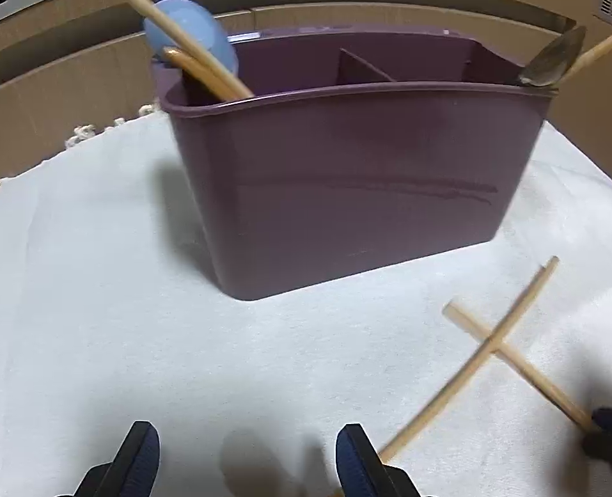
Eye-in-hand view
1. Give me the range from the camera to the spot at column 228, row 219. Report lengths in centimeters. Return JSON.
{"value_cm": 14}
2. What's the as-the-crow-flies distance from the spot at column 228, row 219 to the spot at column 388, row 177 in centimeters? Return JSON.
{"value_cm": 7}
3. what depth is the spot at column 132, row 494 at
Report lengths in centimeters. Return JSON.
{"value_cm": 7}
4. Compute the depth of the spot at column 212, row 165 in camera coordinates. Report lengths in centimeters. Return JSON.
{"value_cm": 12}
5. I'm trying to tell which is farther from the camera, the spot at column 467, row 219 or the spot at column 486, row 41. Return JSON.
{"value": "spot at column 486, row 41"}
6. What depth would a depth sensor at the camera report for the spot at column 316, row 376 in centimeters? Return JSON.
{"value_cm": 15}
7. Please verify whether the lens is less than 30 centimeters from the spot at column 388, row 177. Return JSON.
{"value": true}
